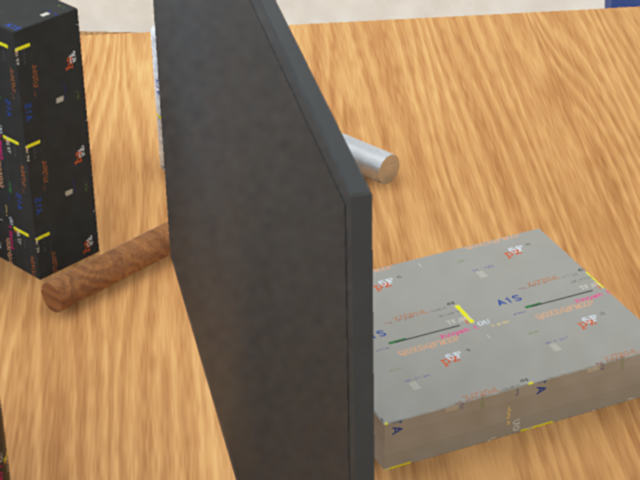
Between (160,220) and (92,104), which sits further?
(92,104)

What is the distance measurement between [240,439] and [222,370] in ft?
0.200

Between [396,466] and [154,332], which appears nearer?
[396,466]

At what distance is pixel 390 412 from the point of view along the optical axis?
1.309m

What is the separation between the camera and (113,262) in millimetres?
1519

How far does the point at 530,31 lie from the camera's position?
6.348 ft

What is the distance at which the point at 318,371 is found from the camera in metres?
0.830

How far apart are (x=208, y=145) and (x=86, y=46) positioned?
84.3cm

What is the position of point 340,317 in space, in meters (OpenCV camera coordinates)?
(0.008, 0.030, 0.762)

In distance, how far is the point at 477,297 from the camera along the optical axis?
1.432 m

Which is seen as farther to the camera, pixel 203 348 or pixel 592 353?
pixel 592 353

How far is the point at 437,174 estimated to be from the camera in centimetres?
168.1

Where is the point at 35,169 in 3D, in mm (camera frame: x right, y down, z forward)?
(-218, -54, 1497)

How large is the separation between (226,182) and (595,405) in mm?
427

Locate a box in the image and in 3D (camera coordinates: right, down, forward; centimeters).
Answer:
(493,346), at (12.2, 7.5, 137.6)

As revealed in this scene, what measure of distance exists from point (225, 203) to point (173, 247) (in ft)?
1.058

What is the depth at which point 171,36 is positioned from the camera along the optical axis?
4.033 feet

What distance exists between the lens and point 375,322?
1406mm
